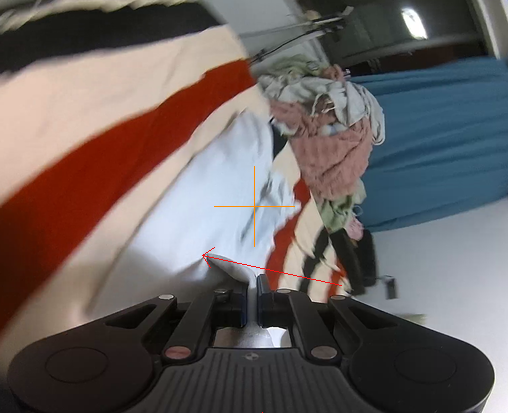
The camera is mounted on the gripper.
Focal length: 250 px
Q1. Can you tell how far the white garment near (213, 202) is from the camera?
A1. about 39 cm

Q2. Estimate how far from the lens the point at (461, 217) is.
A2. about 168 cm

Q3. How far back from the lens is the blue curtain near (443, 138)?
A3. about 144 cm

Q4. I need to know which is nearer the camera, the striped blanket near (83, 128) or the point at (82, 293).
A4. the point at (82, 293)

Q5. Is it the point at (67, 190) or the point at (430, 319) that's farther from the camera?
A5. the point at (430, 319)

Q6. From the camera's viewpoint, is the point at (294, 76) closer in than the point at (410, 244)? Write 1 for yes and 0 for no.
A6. 1

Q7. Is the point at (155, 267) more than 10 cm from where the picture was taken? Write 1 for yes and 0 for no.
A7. 1

